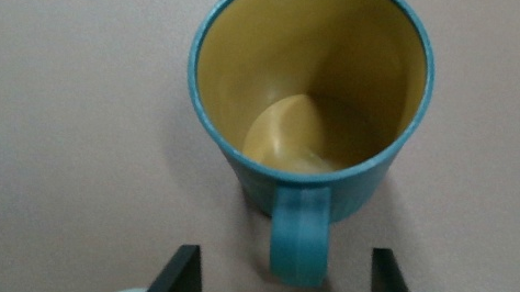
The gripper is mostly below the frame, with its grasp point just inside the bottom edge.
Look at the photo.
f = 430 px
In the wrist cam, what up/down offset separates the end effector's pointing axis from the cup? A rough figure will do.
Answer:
0.08 m up
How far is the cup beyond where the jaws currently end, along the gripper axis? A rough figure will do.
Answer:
0.06 m
